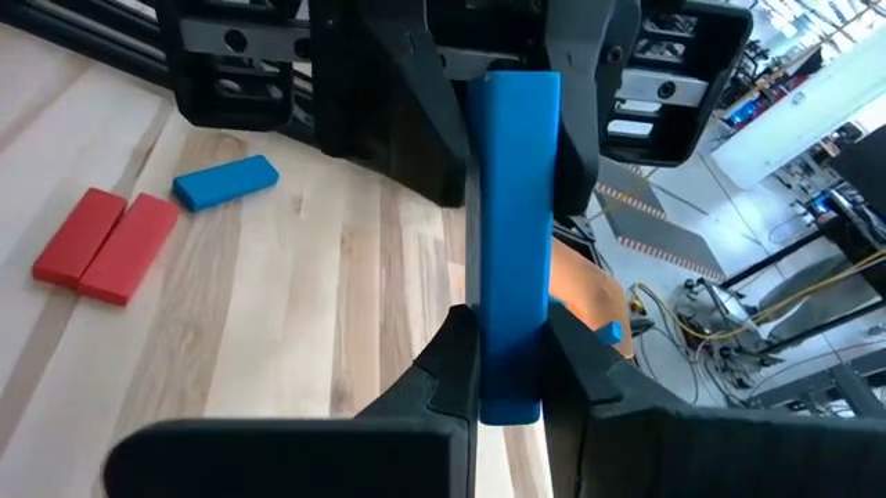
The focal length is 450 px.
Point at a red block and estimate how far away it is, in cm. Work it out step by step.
Position in the image: (125, 257)
Endpoints: (109, 236), (150, 264)
Apparent span = √((150 - 109)² + (264 - 236)²) = 50 px
True span ≈ 3.3 cm
Distance from the camera = focal length × true span / apparent span = 450 × 3.3 / 50 = 29.7 cm
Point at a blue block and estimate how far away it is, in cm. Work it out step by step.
Position in the image: (208, 187)
Endpoints: (177, 196), (274, 169)
Apparent span = √((274 - 177)² + (196 - 169)²) = 101 px
True span ≈ 9.3 cm
Distance from the camera = focal length × true span / apparent span = 450 × 9.3 / 101 = 41.4 cm
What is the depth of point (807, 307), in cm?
304.2
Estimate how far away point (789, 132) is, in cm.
472.8
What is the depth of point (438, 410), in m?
0.062
